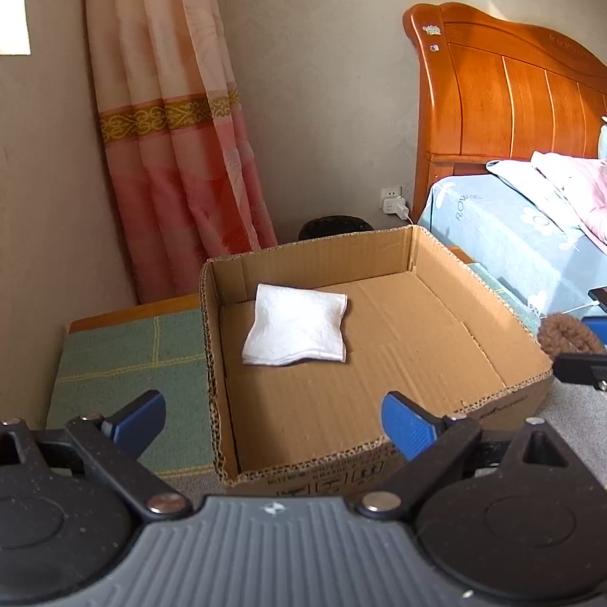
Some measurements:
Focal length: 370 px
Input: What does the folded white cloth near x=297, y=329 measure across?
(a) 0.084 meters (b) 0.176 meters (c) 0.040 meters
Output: (a)
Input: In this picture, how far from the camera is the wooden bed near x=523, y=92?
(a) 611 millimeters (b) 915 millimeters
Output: (b)
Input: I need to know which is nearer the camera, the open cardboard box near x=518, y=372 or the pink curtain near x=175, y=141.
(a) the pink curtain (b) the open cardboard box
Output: (b)
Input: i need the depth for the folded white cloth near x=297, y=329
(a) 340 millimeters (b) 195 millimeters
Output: (a)
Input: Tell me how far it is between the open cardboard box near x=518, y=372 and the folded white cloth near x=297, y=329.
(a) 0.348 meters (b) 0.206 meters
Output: (b)
